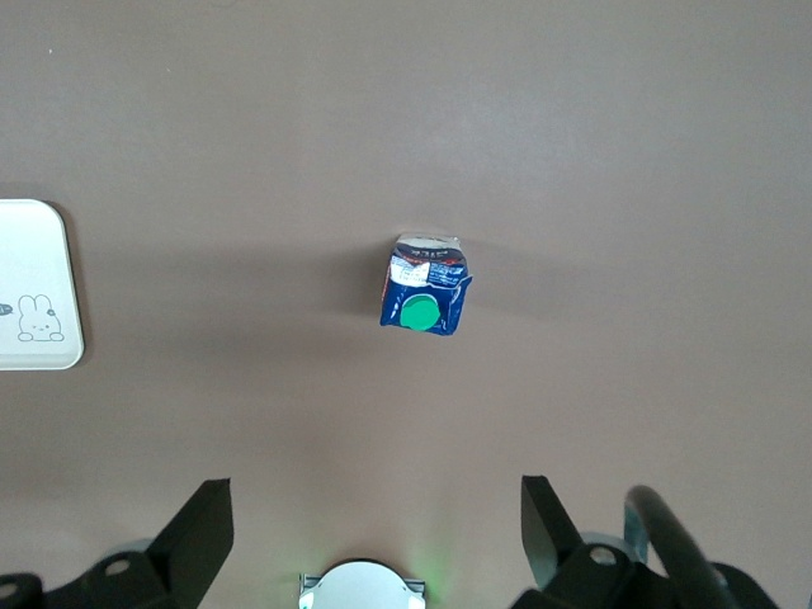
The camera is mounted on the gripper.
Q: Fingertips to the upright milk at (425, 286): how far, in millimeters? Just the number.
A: 268
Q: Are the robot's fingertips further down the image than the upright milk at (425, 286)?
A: yes
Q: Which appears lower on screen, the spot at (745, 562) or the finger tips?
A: the spot at (745, 562)
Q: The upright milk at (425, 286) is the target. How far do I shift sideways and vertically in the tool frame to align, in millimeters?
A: 27 to the right, 47 up
